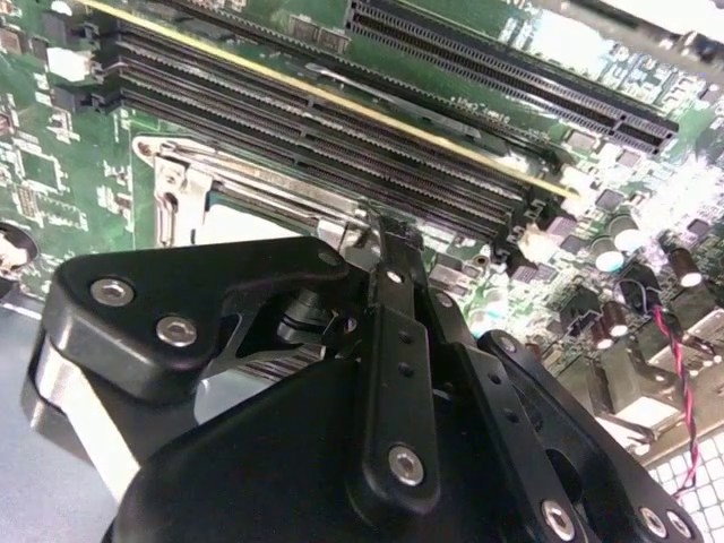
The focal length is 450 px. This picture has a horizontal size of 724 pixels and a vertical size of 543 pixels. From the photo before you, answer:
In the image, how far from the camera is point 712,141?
0.122 metres

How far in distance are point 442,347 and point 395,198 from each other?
62 millimetres

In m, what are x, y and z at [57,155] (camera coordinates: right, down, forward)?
(-0.115, -0.043, 0.168)

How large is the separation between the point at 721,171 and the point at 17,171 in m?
0.246

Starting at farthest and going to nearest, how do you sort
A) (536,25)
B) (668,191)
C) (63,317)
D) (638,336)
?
(638,336)
(668,191)
(536,25)
(63,317)

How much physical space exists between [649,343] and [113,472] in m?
0.170

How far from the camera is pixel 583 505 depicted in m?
0.088

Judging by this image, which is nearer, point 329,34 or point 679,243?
point 329,34

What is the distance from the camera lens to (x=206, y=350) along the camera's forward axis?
0.069 meters

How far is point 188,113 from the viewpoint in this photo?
0.144 m

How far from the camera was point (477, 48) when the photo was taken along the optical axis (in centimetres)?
10.9

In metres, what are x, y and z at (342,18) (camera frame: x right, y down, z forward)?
(-0.005, -0.067, 0.120)

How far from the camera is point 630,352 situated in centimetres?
16.6

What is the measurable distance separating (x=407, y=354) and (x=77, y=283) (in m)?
0.057

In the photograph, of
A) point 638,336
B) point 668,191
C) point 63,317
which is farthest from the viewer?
point 638,336

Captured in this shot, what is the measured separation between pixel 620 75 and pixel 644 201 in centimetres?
4.0

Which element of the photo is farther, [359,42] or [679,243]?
[679,243]

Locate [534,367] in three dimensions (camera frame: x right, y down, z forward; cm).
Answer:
(4.4, 2.5, 11.4)

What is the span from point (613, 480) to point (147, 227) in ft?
0.582

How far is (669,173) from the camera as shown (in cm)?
13.0

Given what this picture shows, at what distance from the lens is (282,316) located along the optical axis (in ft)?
0.352

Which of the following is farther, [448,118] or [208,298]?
[448,118]

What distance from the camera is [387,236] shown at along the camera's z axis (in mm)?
152
